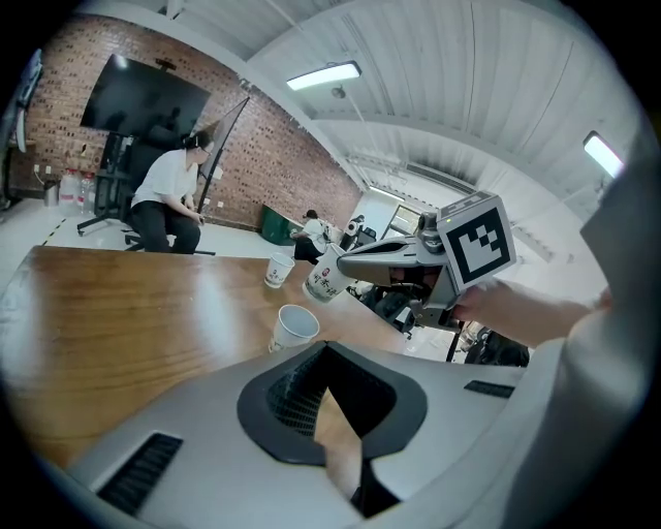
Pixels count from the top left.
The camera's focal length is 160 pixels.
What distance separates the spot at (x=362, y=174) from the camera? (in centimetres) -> 461.6 cm
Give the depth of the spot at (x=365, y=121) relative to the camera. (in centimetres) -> 204.6 cm
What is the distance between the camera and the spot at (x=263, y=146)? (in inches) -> 92.3 in
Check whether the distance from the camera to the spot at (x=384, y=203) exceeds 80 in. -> Yes
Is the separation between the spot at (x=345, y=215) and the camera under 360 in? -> Yes
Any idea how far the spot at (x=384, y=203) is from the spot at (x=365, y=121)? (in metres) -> 3.362 m
